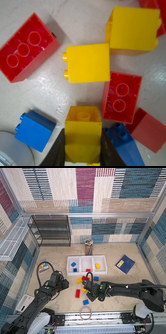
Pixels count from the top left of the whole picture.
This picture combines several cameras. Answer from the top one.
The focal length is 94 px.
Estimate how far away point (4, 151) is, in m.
0.11
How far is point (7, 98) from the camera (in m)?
0.13
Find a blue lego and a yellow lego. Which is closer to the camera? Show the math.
Blue lego: pixel (35, 130), depth ~ 11.4 cm
Yellow lego: pixel (83, 138), depth ~ 8.1 cm
Depths: 8.1 < 11.4
Closer: yellow lego
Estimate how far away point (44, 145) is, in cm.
11.6
